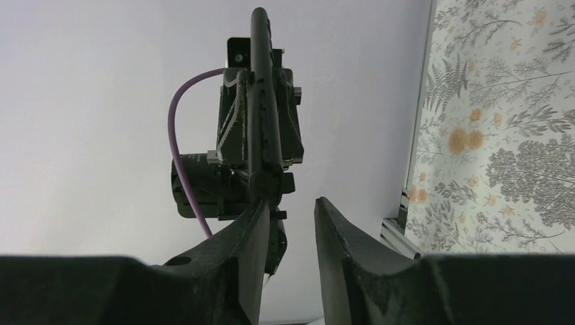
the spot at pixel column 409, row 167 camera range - 0.685 meters.
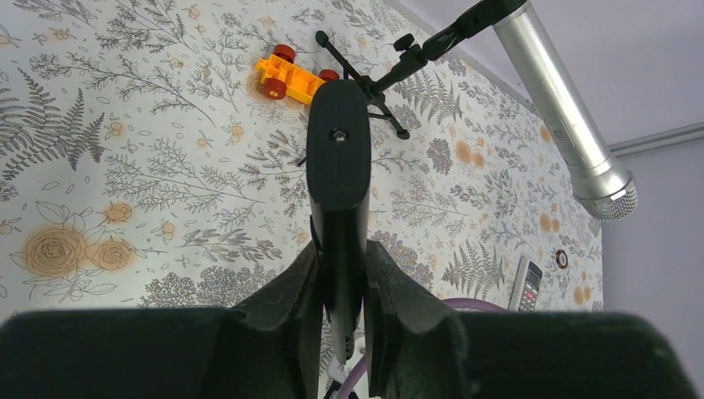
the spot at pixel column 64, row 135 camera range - 0.319 meters.
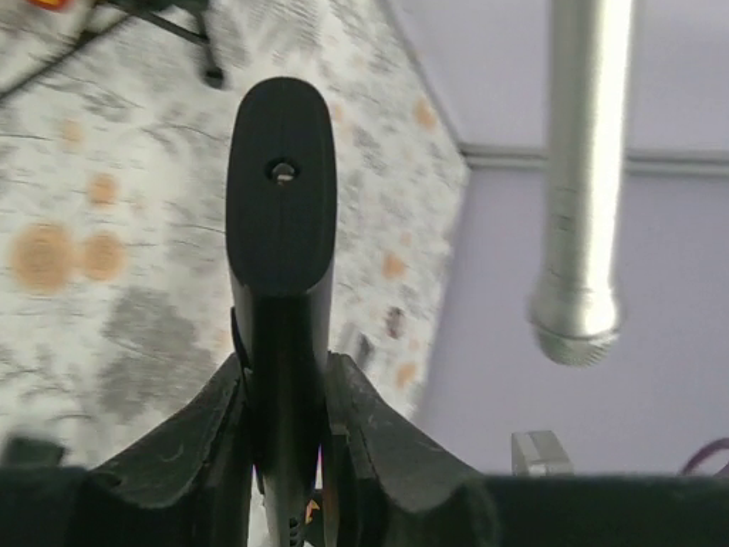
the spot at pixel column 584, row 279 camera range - 0.310 meters.
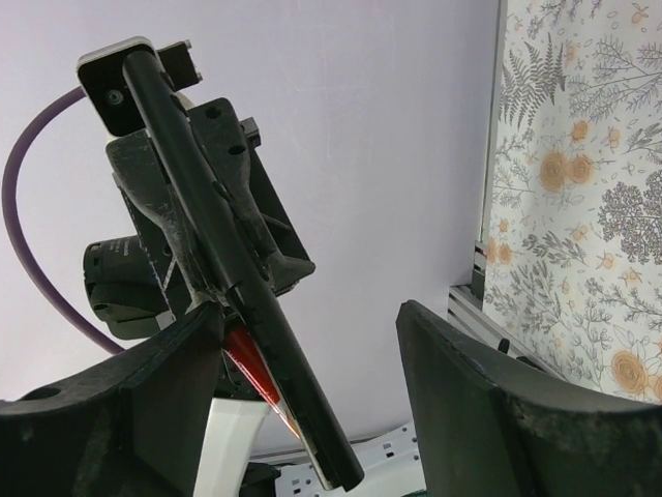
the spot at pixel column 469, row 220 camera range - 0.756 meters.
